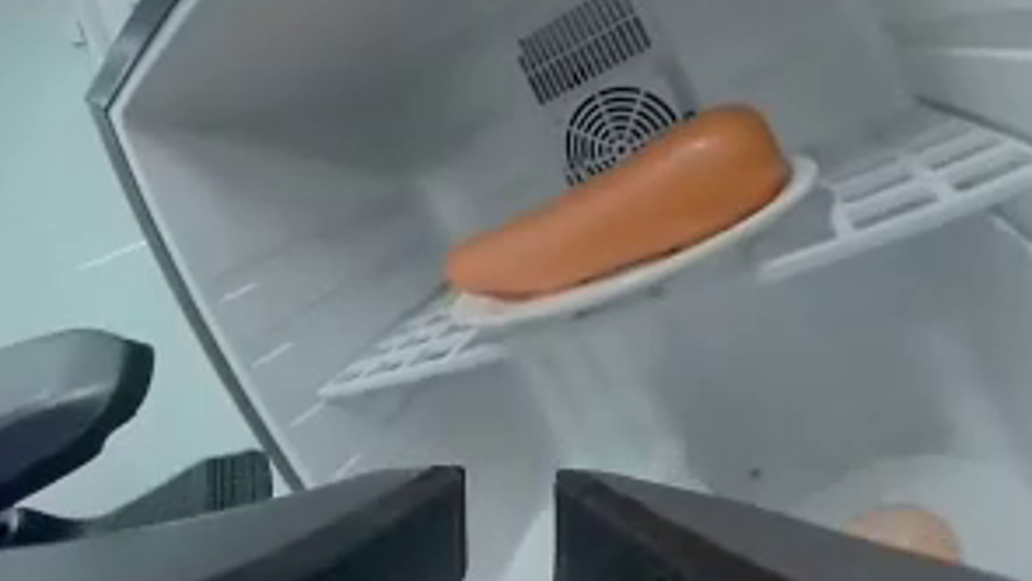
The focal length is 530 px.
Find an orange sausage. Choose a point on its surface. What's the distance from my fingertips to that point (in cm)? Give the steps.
Where the fingertips would meet: at (476, 469), depth ≈ 10.7 cm
Orange sausage: at (617, 211), depth ≈ 19.5 cm
Forward = object depth − fingertip depth = 19.5 − 10.7 = 8.8 cm
Right of the fingertips ≈ 4.7 cm
Down from the fingertips ≈ -5.6 cm
Straight-line distance = √(forward² + right² + down²) = √(8.8² + 4.7² + (-5.6)²) = 11.4 cm
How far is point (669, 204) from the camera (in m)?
0.185
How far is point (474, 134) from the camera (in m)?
0.401
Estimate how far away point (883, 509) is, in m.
0.218
